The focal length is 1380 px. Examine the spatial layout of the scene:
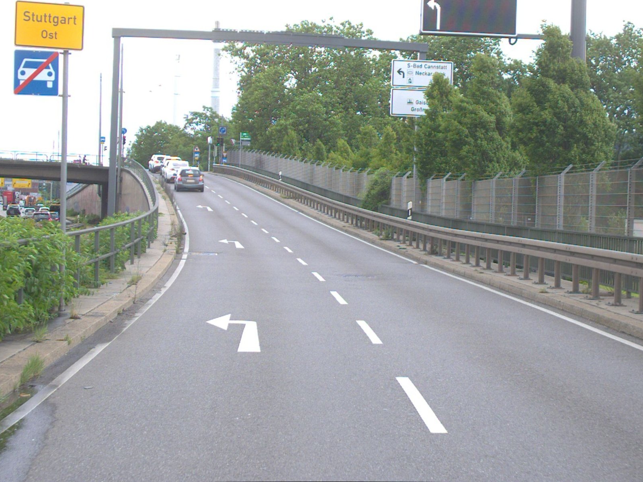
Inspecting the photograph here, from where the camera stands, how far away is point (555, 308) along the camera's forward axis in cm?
2169

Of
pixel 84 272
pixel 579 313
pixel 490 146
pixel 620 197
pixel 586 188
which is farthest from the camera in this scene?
pixel 490 146

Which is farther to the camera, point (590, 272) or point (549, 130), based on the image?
point (549, 130)

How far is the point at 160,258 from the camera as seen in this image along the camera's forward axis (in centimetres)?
3261

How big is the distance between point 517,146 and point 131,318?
20.7 metres

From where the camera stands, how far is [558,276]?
2836cm

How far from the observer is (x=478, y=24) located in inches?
1330

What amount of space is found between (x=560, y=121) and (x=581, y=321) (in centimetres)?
1080

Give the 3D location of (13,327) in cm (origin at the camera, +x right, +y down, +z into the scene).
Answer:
(-314, 88, 1399)

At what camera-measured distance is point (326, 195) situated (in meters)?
69.8

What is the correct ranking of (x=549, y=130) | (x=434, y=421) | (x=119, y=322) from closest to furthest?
1. (x=434, y=421)
2. (x=119, y=322)
3. (x=549, y=130)

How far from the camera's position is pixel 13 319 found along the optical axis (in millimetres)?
14128

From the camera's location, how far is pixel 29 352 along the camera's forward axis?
13474 millimetres

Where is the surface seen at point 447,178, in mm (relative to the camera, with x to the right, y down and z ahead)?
(4129, -2036, 45344)

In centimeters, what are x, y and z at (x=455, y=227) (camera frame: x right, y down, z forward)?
(354, -35, 3643)

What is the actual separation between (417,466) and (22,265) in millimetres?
7146

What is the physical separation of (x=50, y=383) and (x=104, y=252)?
36.6 feet

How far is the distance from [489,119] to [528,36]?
13.6 feet

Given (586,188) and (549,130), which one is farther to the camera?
(549,130)

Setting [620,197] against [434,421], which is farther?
[620,197]

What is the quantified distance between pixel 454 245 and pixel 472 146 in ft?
8.95

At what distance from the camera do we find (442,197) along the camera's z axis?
4490cm

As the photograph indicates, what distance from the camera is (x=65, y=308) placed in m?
16.6
